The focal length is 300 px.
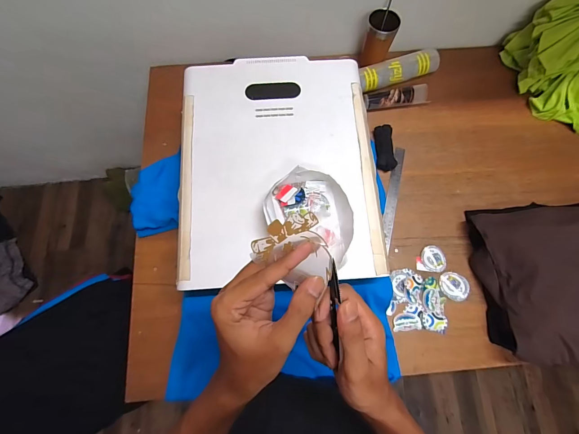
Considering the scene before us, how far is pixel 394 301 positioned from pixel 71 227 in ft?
5.467

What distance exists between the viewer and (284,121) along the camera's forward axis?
654mm

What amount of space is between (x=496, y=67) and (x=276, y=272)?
106.0 cm

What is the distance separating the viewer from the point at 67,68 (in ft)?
4.571

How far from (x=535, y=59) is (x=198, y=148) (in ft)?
3.060

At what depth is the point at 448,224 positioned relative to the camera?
29.53 inches

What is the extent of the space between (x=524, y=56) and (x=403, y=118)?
409 mm

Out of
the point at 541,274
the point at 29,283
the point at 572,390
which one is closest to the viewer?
the point at 541,274

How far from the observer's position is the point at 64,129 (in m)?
1.480

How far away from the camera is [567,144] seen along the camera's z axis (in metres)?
0.832

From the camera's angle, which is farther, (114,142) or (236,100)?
(114,142)

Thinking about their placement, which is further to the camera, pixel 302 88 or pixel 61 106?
pixel 61 106

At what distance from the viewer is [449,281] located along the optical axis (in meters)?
0.706

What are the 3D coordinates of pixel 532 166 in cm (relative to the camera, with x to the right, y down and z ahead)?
(66.1, -13.8, 81.3)

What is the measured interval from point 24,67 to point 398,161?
5.145 feet

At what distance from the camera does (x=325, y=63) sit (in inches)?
27.19

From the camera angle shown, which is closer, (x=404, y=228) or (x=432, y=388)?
(x=404, y=228)

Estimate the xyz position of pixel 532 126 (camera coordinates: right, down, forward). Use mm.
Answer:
(689, -257, 847)

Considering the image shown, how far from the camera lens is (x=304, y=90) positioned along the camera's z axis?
0.672 metres

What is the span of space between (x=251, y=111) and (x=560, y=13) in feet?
2.742

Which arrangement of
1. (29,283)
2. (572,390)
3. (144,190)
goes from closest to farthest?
(144,190)
(572,390)
(29,283)

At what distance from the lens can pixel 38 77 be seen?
131.9cm

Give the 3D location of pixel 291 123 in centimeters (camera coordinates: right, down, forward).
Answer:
(0.5, -20.5, 65.3)
